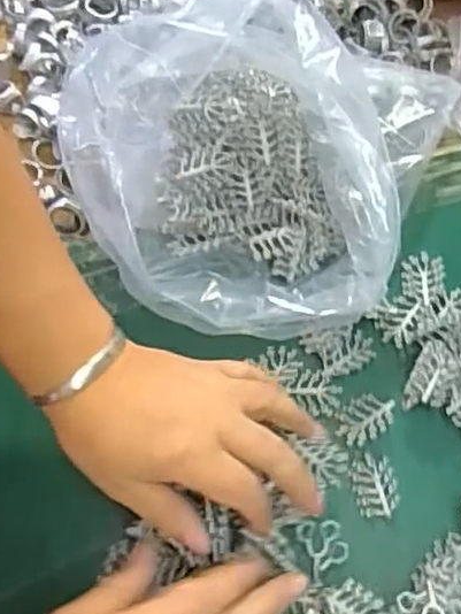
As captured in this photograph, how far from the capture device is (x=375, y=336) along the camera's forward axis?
0.440 meters

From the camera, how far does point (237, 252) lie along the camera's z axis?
0.442 metres

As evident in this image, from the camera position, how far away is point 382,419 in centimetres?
42.8

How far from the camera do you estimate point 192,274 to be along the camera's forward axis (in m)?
0.422

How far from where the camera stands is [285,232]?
0.431 meters

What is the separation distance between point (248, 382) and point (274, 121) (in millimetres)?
159

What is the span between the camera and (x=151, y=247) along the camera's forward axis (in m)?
0.449

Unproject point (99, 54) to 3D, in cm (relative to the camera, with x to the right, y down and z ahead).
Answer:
(-6.9, -13.7, 37.9)

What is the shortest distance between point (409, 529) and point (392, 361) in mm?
99

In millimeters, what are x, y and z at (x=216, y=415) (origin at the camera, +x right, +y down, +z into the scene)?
(-5, 54, 362)

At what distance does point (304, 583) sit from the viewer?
385 millimetres

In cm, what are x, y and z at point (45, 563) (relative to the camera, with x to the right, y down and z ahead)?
(-10.1, 14.3, 42.2)

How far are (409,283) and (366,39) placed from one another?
0.192 meters

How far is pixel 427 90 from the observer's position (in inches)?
19.26

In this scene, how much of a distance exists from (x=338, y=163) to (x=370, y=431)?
168mm

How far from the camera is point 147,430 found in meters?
0.351

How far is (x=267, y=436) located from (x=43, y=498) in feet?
0.494
